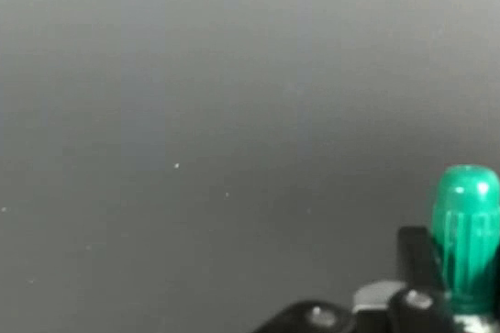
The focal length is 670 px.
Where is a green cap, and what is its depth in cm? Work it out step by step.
Position in the image: (467, 230)
Edge pixels: (466, 165), (466, 315)
Size in the image = 315 − 165 = 150 px
Actual size ≈ 3.6 cm
Distance from the camera = focal length × actual size / size in the image = 670 × 3.6 / 150 = 16.1 cm
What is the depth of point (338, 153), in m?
0.25
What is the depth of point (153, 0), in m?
0.24
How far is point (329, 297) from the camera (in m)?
0.26
